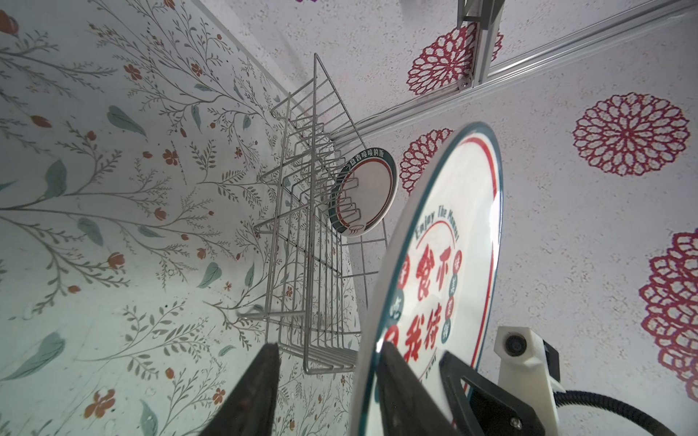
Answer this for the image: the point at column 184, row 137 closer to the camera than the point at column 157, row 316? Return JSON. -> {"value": false}
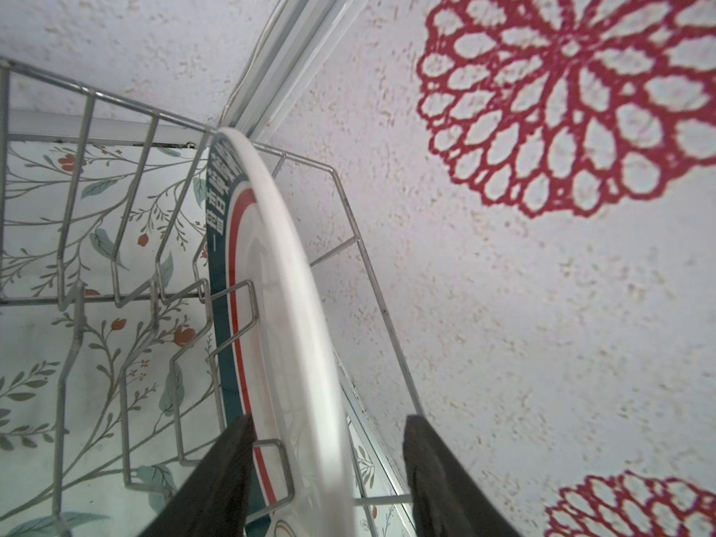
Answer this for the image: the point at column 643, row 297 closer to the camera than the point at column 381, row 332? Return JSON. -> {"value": true}
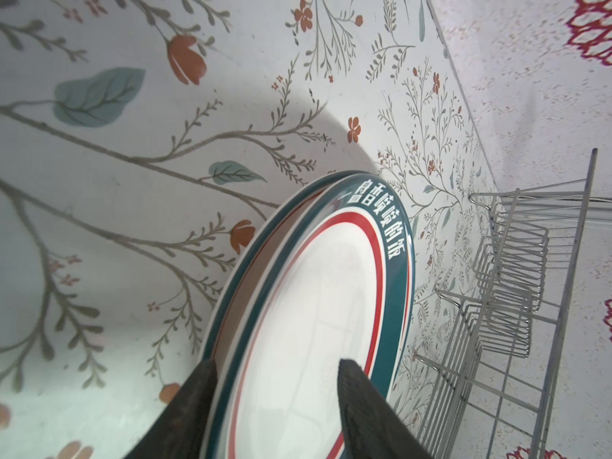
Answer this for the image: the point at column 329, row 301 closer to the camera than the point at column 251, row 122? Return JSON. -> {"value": false}
